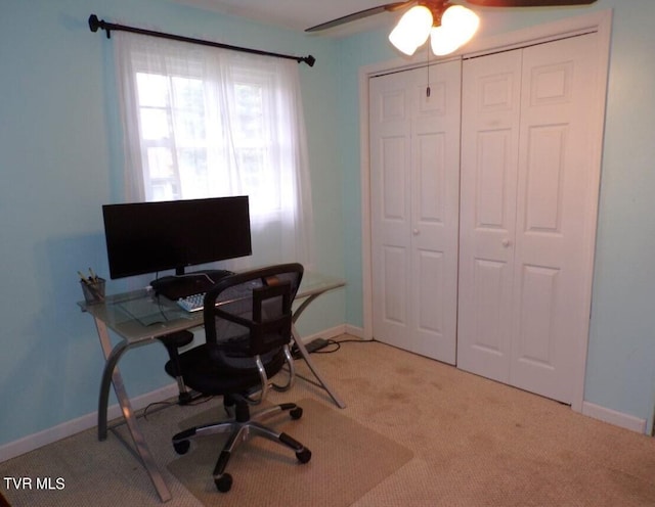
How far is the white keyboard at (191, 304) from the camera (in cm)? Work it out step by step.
Edges: (176, 302), (205, 295)
Actual size ~ 14.0 cm
Size in the image = sqrt((205 - 176)**2 + (302 - 295)**2) = 30 px
Focal length ~ 450 px
Distance = focal length * actual size / size in the image = 450 * 14.0 / 30 = 210.0 cm
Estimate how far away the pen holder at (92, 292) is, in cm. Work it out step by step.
Edges: (97, 277), (97, 302)
Actual size ~ 12.7 cm
Size in the image = 302 - 277 = 25 px
Distance = focal length * actual size / size in the image = 450 * 12.7 / 25 = 228.6 cm
